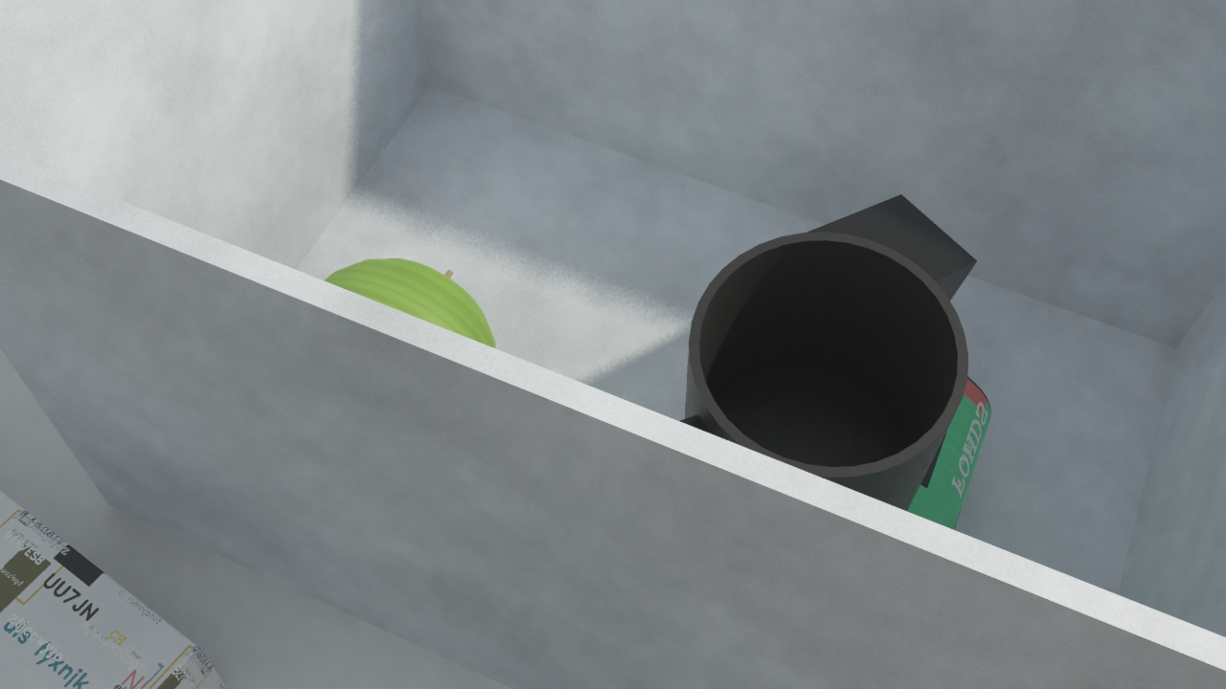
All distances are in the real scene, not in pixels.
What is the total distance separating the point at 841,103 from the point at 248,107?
0.773 ft

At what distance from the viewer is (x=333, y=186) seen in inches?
22.36

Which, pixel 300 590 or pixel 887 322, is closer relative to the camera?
pixel 887 322

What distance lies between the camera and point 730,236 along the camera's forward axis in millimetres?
580

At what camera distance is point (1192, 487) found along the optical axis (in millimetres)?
442

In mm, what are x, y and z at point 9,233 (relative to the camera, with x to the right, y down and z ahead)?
(-157, -29, 331)

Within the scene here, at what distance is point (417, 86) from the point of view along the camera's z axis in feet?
2.01

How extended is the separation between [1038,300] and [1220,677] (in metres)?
0.33

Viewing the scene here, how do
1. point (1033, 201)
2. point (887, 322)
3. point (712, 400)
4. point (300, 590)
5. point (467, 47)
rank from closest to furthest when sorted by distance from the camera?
point (712, 400) → point (887, 322) → point (300, 590) → point (1033, 201) → point (467, 47)

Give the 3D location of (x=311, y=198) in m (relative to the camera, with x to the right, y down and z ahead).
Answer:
(-0.131, -0.064, 0.553)

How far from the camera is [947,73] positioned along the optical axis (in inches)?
19.19

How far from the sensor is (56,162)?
1.277 feet

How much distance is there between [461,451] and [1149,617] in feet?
0.53

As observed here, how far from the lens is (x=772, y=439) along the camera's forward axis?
440 millimetres

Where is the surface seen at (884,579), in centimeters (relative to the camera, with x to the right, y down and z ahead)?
(5.9, 5.1, 27.8)

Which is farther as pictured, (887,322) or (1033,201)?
(1033,201)

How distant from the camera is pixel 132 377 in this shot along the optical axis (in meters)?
0.38

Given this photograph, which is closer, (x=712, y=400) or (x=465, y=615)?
(x=712, y=400)

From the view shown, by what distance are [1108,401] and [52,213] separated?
16.42 inches

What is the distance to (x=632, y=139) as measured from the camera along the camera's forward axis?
0.59 meters

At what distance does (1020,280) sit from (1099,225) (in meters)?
0.05

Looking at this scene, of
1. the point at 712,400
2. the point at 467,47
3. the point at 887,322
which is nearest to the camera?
the point at 712,400

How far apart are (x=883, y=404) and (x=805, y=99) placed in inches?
5.99
